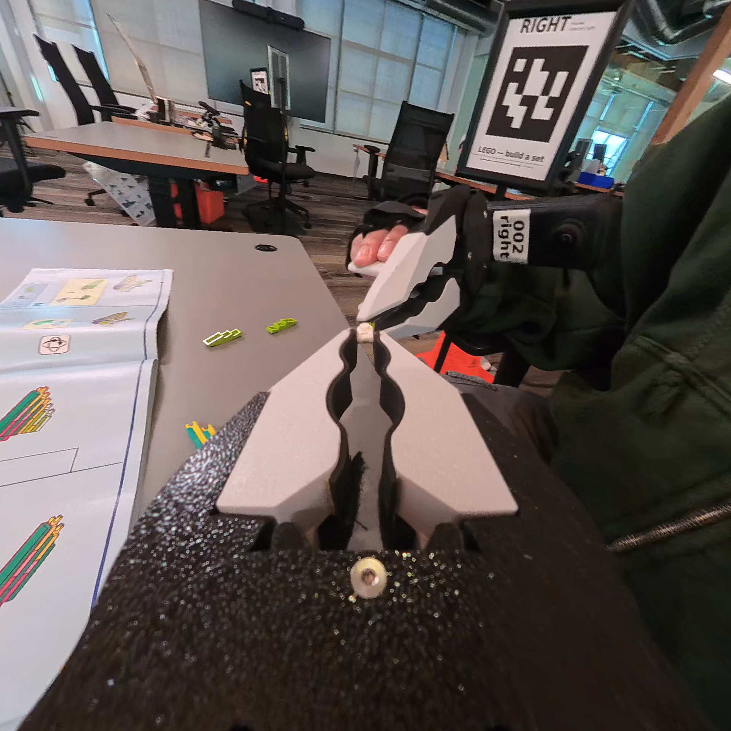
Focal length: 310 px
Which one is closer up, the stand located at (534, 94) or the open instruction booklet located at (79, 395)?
The open instruction booklet.
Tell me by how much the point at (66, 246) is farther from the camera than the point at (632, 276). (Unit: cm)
~11.6 cm.
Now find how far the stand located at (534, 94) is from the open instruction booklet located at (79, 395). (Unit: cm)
~92.2 cm.
